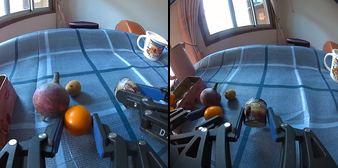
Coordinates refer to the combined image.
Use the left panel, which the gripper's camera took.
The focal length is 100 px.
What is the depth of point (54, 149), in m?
0.068
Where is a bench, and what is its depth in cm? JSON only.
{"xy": [96, 52], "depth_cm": 28.5}
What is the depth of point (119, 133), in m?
0.124
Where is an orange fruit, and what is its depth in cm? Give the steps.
Pixel: (77, 120)
Opposite edges: (71, 106), (84, 135)
Size in pixels = sqrt((84 - 71)^2 + (135 - 106)^2) = 32 px
Physical size: about 3.6 cm
Distance from the camera = focal length * physical size / size in pixels = 100 * 3.6 / 32 = 11.2 cm
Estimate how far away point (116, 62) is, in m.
0.252
